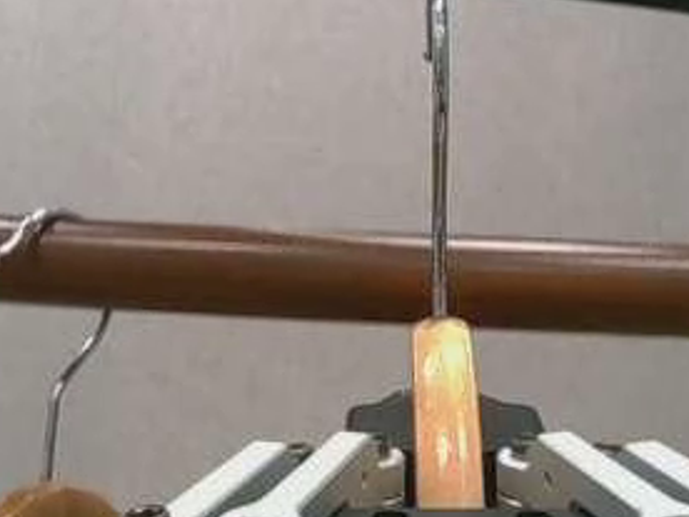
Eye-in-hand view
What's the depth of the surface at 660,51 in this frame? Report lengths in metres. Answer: 2.06m
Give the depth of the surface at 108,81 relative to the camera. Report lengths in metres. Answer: 1.90m
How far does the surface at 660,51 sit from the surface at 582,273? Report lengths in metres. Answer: 1.96m
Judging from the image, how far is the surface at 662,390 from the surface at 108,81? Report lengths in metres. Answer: 1.26m
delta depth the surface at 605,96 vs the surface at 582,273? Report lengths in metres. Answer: 1.78m
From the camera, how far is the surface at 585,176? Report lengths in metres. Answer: 2.00m
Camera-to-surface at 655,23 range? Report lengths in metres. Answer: 1.95m
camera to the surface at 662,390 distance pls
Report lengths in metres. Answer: 1.97m
